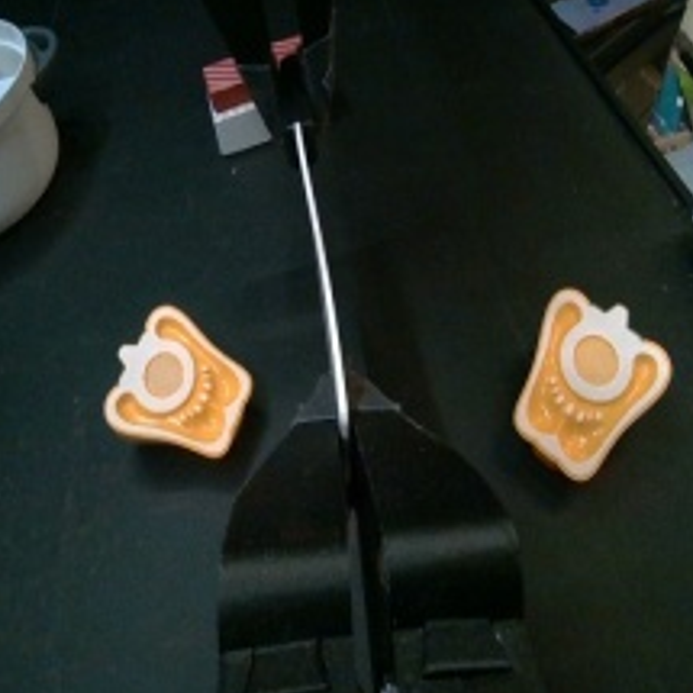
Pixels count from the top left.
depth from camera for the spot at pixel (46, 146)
Maybe 325 mm.
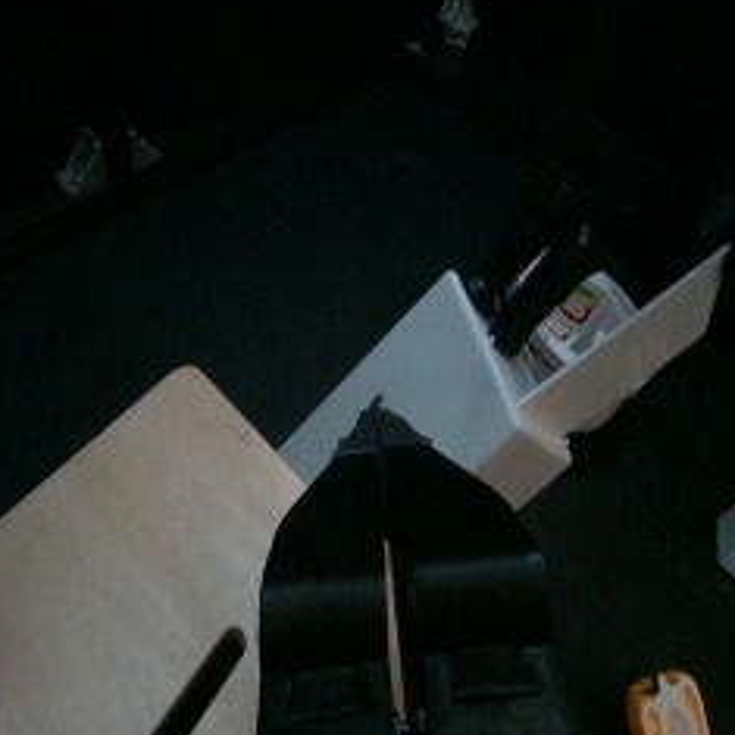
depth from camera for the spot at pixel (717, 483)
Maybe 427 mm.
